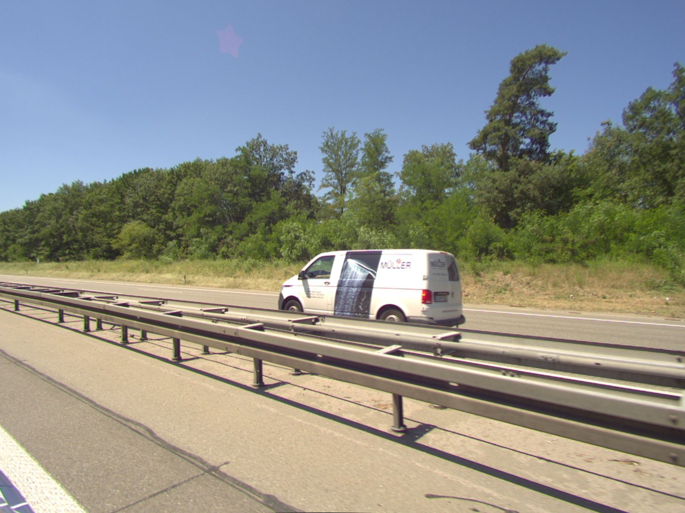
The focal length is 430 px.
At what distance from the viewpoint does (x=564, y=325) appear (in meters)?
7.12

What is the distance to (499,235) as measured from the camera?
94.0 ft

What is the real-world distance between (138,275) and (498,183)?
4063 cm

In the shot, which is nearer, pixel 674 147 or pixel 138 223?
pixel 674 147

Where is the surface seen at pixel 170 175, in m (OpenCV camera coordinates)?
(-30.52, -13.93, 74.08)

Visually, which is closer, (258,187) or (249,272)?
(249,272)

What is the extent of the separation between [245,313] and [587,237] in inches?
819

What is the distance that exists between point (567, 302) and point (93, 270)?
67150 millimetres

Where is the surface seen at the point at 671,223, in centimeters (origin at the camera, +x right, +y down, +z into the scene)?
(1800, -176, 2426)

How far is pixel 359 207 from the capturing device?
130ft

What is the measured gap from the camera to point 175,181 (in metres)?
73.2

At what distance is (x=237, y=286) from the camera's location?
35.6 meters

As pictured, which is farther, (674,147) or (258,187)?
(258,187)

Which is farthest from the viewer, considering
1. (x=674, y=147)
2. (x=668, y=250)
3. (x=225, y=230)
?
(x=225, y=230)

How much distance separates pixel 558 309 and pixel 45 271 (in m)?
86.0

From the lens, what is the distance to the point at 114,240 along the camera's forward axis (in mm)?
73061

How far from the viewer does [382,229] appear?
40.6 m

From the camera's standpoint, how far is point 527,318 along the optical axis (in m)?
7.45

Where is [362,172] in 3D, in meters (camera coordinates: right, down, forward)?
(2.31, -9.81, 51.02)

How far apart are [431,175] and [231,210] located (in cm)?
2929

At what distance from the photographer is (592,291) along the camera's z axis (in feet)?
22.7

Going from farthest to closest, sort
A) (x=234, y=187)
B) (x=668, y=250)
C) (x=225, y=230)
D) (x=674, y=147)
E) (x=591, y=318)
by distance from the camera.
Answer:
(x=234, y=187) > (x=225, y=230) > (x=674, y=147) > (x=668, y=250) > (x=591, y=318)

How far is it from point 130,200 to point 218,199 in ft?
72.0
